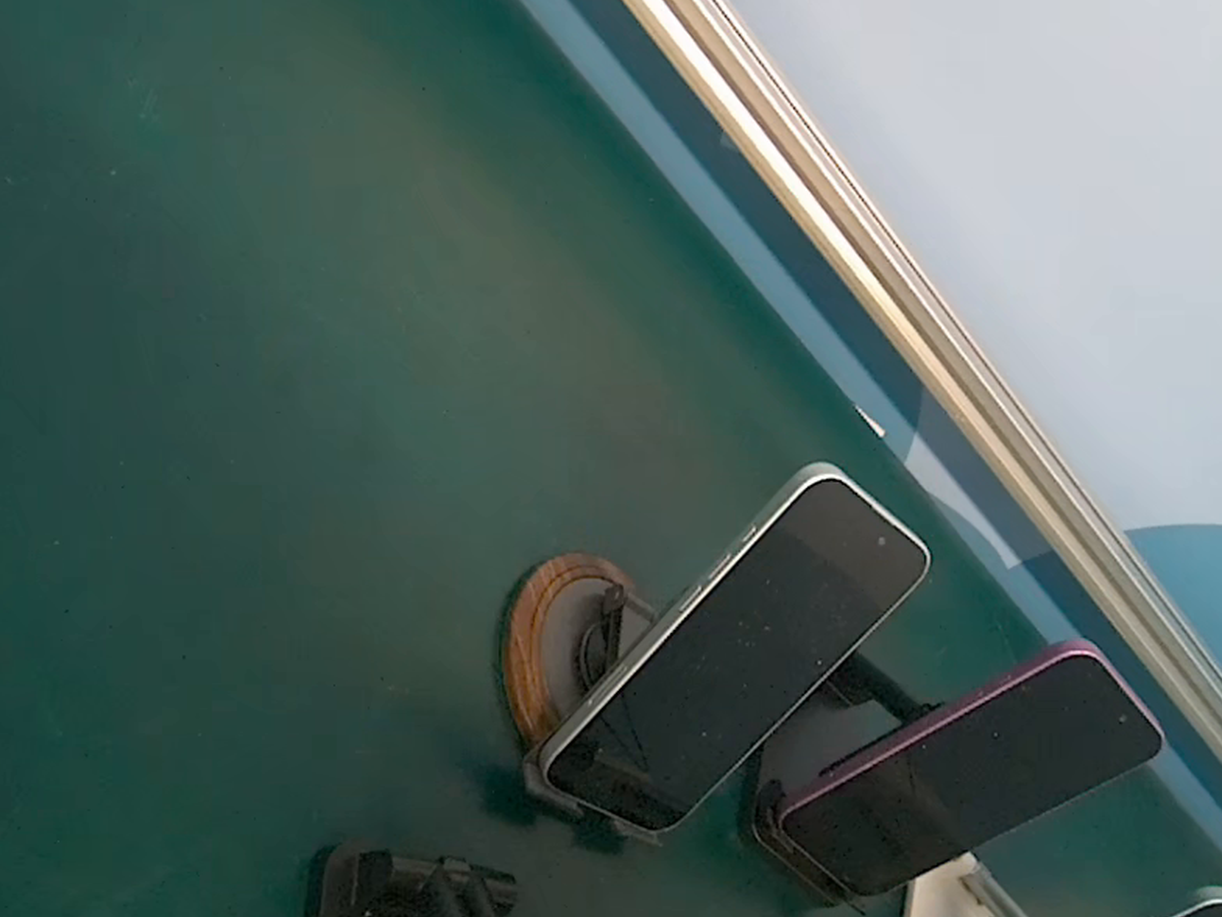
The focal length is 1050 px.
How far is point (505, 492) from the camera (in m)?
0.410
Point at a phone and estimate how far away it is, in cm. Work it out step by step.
Location: (823, 563)
Opposite edges: (590, 809), (880, 505)
Span in pixels = √((880 − 590)² + (809 − 505)²) = 420 px
Real span ≈ 14.3 cm
Distance from the camera = focal length × real span ÷ span in pixels = 1050 × 14.3 ÷ 420 = 35.8 cm
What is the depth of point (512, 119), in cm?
48.8
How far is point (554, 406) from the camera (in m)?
0.445
